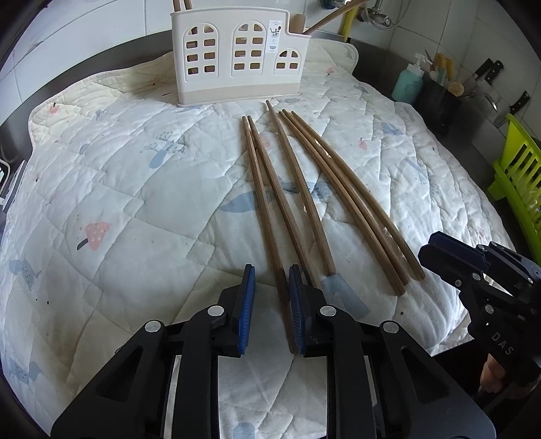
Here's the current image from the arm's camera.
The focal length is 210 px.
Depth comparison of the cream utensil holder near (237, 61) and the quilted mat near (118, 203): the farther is the cream utensil holder.
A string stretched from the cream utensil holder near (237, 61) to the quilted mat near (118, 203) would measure 22.1 cm.
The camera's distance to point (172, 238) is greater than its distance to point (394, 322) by 7.1 cm.
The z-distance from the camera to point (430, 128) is 35.7 cm.
